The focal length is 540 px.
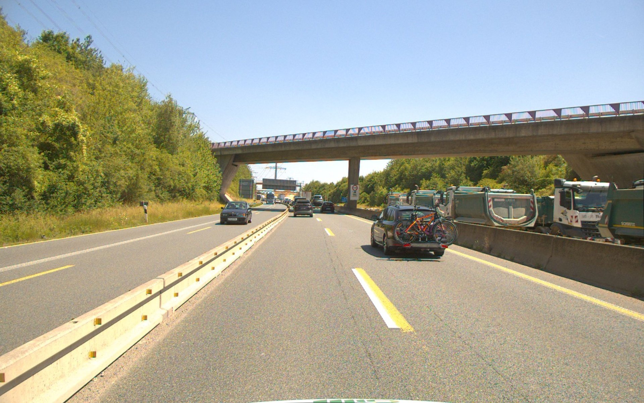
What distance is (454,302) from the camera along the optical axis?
27.3ft

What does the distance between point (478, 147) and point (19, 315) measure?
54.9 meters

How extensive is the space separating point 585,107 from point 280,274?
41796 millimetres

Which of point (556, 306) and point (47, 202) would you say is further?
point (47, 202)

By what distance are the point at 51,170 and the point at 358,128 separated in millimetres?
46543

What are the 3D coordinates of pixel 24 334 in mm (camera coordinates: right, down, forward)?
(-3399, 1455, 6087)

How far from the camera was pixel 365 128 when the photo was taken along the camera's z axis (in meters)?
67.0

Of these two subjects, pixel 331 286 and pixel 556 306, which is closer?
pixel 556 306

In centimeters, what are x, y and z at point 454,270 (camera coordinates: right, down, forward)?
(290, 156, 1228)

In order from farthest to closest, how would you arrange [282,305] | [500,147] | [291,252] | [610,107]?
[500,147] > [610,107] > [291,252] > [282,305]

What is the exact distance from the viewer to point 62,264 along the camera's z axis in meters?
12.4

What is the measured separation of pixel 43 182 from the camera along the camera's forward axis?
991 inches

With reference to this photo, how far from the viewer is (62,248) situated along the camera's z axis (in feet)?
53.1

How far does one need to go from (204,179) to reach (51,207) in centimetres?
4951

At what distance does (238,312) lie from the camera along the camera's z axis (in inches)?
290

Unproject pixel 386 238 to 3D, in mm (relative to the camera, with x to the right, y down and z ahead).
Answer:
(1712, 1108, 15682)

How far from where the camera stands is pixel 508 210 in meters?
26.6

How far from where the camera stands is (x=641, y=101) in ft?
137

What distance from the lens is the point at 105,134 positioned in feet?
112

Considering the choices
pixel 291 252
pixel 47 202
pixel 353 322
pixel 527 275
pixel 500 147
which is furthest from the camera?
pixel 500 147

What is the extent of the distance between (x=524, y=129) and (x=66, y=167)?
38.3 metres

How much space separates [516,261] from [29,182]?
20838mm

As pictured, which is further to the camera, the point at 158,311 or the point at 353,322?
the point at 353,322
